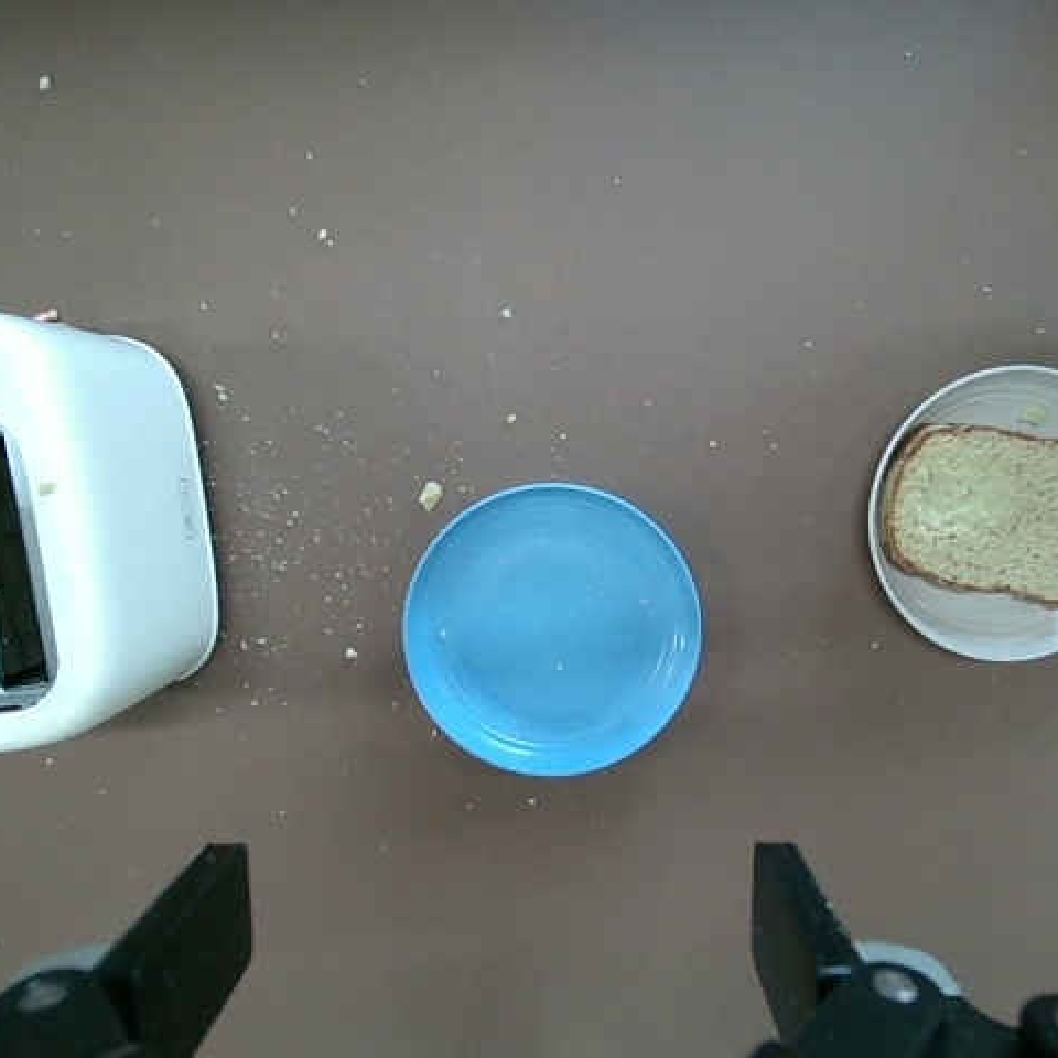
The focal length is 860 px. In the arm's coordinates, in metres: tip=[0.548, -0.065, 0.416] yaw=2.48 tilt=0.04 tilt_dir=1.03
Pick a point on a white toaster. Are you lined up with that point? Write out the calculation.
White toaster: at (49, 430)
Spot straight below the gripper: (540, 551)
Gap right in the image: about -0.235 m
Gap up in the image: about 0.087 m
Image right, in the arm's axes = (cos(yaw), sin(yaw)) = (cos(2.48), sin(2.48)) = (-0.789, 0.614)
Image up, in the arm's axes = (-sin(yaw), cos(yaw)) = (-0.614, -0.789)
Move = gap right * image right + gap up * image up = -0.235 * (-0.789, 0.614) + 0.087 * (-0.614, -0.789) = (0.132, -0.213) m
New position = tip + move = (0.548, -0.065) + (0.132, -0.213) = (0.680, -0.278) m
Length of the move = sqrt(0.132^2 + (-0.213)^2) = 0.251 m
Lined up (within 0.02 m)? 0.251 >= 0.02, so no
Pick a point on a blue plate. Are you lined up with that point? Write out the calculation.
Blue plate: at (554, 618)
Spot straight below the gripper: (540, 551)
Gap right in the image: about 0.008 m
Gap up in the image: about -0.047 m
Image right, in the arm's axes = (cos(yaw), sin(yaw)) = (cos(2.48), sin(2.48)) = (-0.789, 0.614)
Image up, in the arm's axes = (-sin(yaw), cos(yaw)) = (-0.614, -0.789)
Move = gap right * image right + gap up * image up = 0.008 * (-0.789, 0.614) + (-0.047) * (-0.614, -0.789) = (0.023, 0.042) m
New position = tip + move = (0.548, -0.065) + (0.023, 0.042) = (0.571, -0.023) m
Length of the move = sqrt(0.023^2 + 0.042^2) = 0.048 m
Lined up (within 0.02 m)? 0.048 >= 0.02, so no
